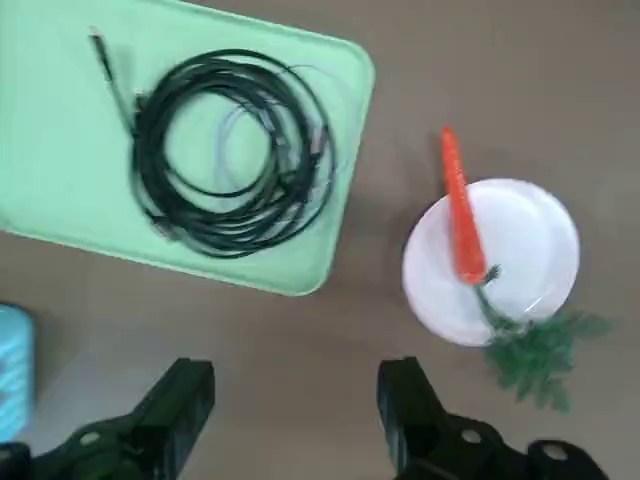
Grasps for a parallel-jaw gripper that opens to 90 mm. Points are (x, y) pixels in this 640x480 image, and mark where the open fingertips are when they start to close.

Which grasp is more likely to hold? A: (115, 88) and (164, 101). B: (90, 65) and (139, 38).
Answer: B

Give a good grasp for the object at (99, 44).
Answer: [[99, 61], [131, 66]]

